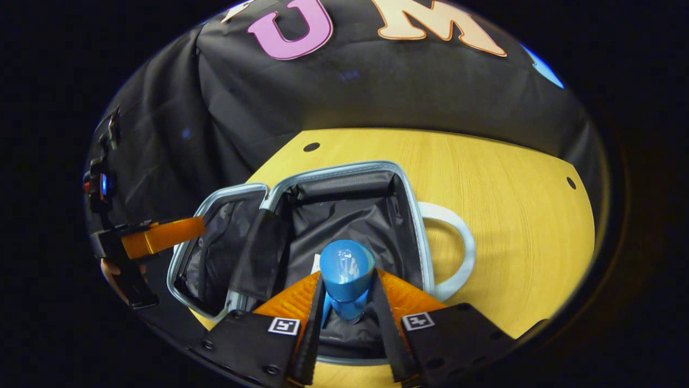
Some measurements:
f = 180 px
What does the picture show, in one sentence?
A fisheye view shows a gripper holding a blue object over an open, black-lined case on a wooden table.
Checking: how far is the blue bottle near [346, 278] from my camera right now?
~0.093 meters
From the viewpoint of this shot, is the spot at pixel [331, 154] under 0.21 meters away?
no
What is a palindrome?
A palindrome is a word or phrase that reads the same forwards and backwards, such as "level".
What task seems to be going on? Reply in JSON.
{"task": "moving a blue object into or out of an open case", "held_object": "shiny blue rounded object", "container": "open case with black lining"}
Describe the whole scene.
A gripper with orange and black fingers holds a shiny blue object over an open case with a black lining and pale blue trim. The case sits on a yellowish wooden table, and another orange and black gripper is at the left. Behind the table is black fabric with large colourful letters on it.
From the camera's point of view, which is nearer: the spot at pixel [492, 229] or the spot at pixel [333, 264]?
the spot at pixel [333, 264]
